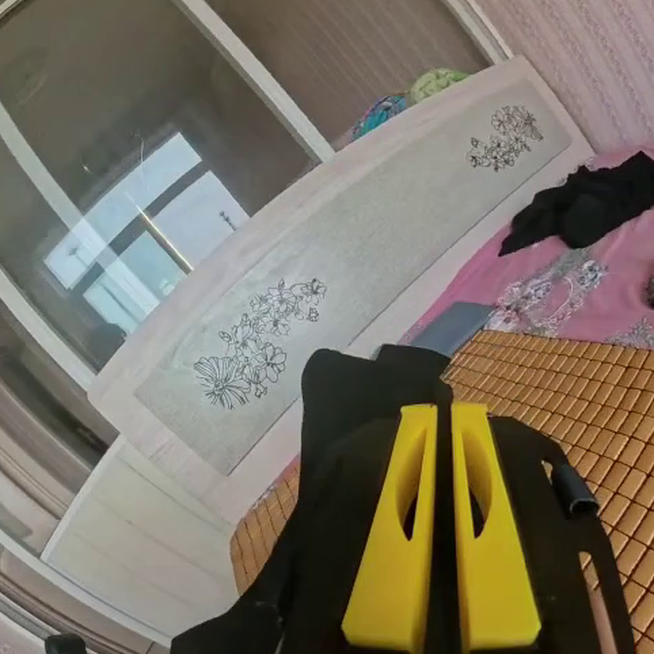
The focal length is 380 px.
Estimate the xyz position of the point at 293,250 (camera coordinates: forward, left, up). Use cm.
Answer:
(100.0, 9.0, 19.7)

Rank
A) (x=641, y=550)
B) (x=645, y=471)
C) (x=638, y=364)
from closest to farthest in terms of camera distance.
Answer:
1. (x=641, y=550)
2. (x=645, y=471)
3. (x=638, y=364)

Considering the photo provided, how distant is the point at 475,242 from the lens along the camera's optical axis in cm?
110.1

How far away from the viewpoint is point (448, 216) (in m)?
1.08

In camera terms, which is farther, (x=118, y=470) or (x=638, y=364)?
(x=118, y=470)

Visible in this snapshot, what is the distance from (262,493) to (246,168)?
0.95 m

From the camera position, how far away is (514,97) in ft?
3.72

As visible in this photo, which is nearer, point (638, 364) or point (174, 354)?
point (638, 364)

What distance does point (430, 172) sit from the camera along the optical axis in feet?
3.52

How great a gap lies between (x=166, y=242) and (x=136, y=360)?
1.274 ft

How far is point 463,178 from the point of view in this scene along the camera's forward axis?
109.2cm

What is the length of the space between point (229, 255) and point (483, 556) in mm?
985

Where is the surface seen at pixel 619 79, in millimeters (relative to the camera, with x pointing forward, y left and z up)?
(931, -913, 945)

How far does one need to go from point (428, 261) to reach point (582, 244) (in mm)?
432

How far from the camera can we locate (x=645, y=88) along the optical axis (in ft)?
2.86

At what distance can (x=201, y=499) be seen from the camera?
0.96m

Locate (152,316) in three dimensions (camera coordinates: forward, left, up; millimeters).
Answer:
(945, 441, 37)

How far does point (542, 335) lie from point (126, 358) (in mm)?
964

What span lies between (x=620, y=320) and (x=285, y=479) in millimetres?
848

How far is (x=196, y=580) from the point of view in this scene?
1095 mm

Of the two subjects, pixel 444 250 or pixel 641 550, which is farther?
pixel 444 250

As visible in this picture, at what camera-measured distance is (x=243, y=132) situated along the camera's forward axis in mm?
1157

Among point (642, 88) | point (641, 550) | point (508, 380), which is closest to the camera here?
point (641, 550)
